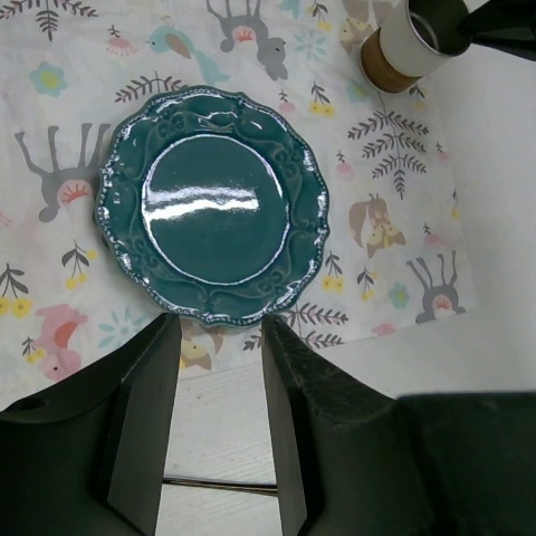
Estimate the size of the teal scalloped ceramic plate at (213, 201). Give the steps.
Actual span ≈ 20.0 cm
Edge pixels: (101, 186), (327, 227)
Span in the image = √((327 - 101)² + (227 - 186)²) = 230 px
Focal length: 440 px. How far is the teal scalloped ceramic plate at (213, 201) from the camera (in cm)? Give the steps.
Depth = focal length × actual span / span in the image = 440 × 20.0 / 230 = 38.3 cm
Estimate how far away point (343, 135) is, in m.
0.441
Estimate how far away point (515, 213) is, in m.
0.524
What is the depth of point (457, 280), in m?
0.477
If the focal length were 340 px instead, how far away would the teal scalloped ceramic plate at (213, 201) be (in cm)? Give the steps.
Depth = focal length × actual span / span in the image = 340 × 20.0 / 230 = 29.6 cm
